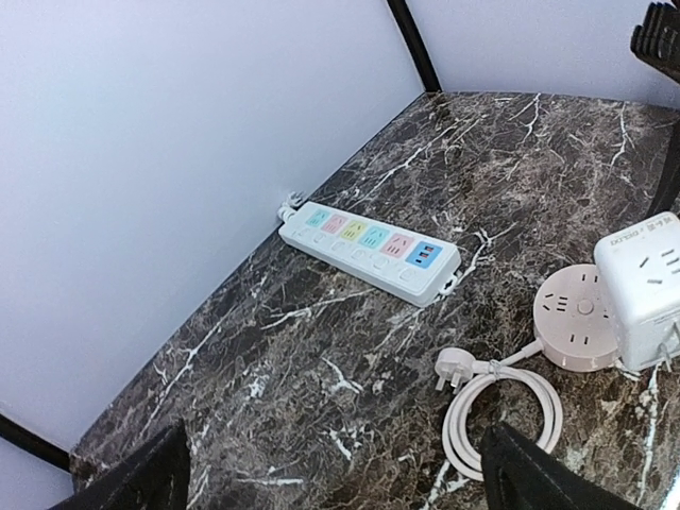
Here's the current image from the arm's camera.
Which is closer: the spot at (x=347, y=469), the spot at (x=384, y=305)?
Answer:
the spot at (x=347, y=469)
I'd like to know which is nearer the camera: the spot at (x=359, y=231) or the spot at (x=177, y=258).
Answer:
the spot at (x=359, y=231)
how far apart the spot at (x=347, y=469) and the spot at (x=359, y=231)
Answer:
11.9 inches
